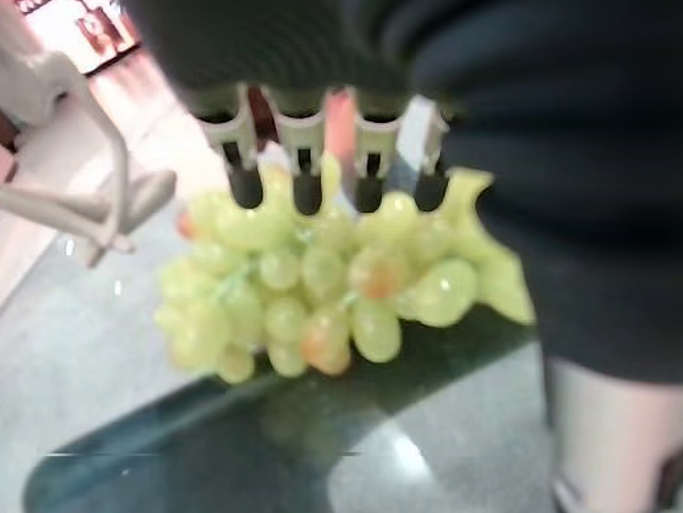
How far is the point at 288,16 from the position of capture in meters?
0.071

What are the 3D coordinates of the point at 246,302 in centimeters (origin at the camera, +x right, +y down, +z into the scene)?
(-4.0, 1.9, 16.8)

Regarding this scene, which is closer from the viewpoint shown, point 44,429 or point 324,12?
point 324,12

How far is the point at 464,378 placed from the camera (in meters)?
0.167

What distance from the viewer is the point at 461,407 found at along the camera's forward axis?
0.525ft

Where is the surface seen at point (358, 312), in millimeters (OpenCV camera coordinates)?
(7, 23, 165)

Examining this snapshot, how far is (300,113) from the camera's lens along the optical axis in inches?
4.45

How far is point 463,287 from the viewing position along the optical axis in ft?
0.492

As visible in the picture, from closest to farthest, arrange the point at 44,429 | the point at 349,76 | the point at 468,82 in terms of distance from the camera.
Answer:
the point at 468,82 → the point at 349,76 → the point at 44,429

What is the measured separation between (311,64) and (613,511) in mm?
103

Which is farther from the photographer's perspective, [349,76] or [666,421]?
[349,76]

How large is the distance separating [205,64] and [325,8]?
30mm

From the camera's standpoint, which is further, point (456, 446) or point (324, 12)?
point (456, 446)

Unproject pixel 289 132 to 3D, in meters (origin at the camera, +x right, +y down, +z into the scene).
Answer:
(-0.015, -0.035, 0.125)

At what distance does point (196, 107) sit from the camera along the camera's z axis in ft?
0.330

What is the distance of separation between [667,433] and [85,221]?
38.6 centimetres

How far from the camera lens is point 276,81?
9.0 centimetres

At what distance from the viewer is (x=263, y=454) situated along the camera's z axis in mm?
178

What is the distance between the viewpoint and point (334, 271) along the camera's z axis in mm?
165

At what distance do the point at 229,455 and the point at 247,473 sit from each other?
1.5 centimetres

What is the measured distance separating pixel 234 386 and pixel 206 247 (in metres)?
0.079

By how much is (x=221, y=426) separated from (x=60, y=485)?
10.0cm

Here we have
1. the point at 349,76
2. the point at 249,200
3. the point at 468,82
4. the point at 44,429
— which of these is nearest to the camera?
the point at 468,82
